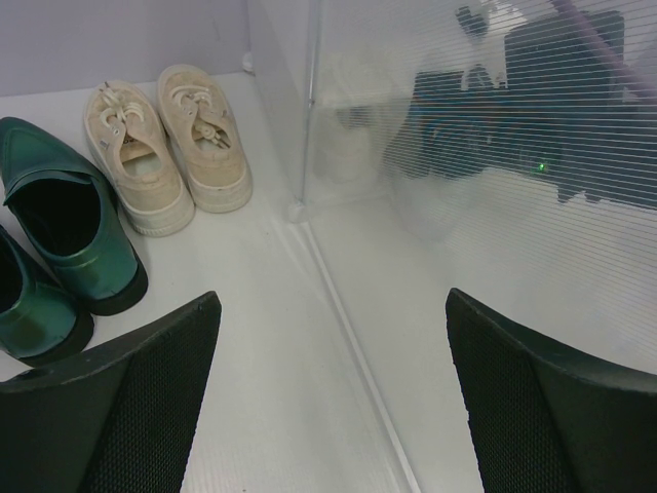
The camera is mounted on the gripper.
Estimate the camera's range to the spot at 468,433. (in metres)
0.432 metres
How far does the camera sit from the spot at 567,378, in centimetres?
7.1 centimetres
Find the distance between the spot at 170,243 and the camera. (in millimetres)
500 millimetres
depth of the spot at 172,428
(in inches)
4.2 inches
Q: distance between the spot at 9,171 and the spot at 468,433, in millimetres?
594 millimetres
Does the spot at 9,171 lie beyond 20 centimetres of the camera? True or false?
True
